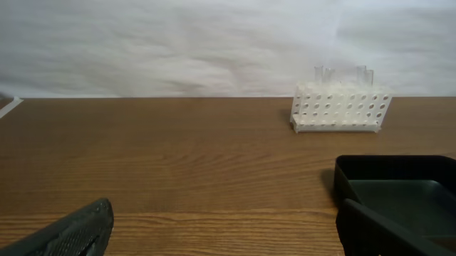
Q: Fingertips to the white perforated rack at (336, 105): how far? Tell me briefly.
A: About 43.4 cm from the white perforated rack at (336, 105).
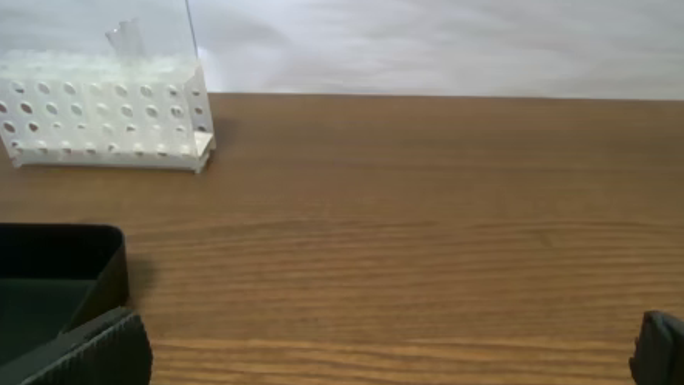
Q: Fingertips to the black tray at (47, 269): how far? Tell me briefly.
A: About 33.4 cm from the black tray at (47, 269).
